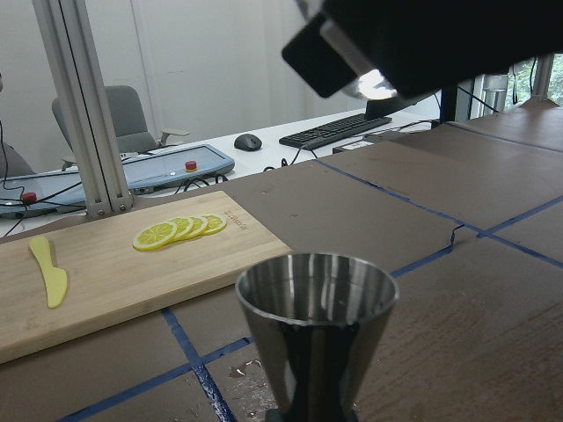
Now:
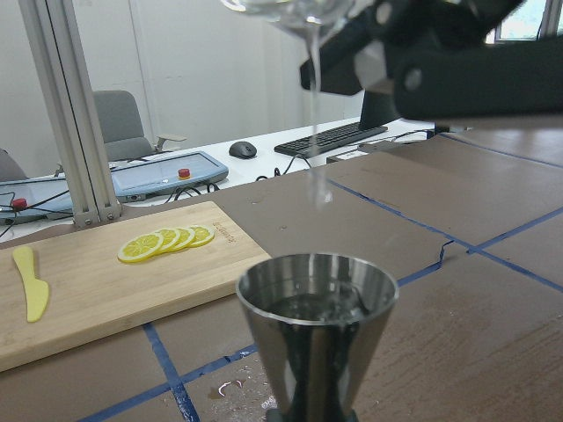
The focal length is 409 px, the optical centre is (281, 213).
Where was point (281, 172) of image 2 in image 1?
[289, 163]
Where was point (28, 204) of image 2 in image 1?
[38, 198]
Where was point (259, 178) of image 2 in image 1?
[266, 168]
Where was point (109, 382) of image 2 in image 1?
[132, 364]
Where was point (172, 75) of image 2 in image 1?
[175, 69]
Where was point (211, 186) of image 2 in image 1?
[220, 177]
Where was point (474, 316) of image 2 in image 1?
[487, 297]
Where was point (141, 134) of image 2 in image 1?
[144, 129]
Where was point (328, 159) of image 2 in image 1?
[334, 149]
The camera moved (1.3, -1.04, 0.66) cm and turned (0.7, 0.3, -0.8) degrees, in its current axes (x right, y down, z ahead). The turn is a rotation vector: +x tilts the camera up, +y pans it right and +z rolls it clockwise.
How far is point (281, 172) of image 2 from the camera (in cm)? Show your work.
In image 1: (289, 163)
Lens distortion: small
Corrected for the turn = (289, 163) rotated by (-0.7, -0.3, 0.8) degrees = (288, 168)
Parallax in x = 288 - 281 = 7 px, too small to triangulate
Estimated depth ≈ 115.0 cm
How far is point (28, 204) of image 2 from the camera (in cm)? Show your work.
In image 1: (38, 198)
Lens distortion: small
Corrected for the turn = (38, 198) rotated by (-0.7, -0.3, 0.8) degrees = (35, 200)
Parallax in x = 35 - 28 = 7 px, too small to triangulate
Estimated depth ≈ 92.8 cm
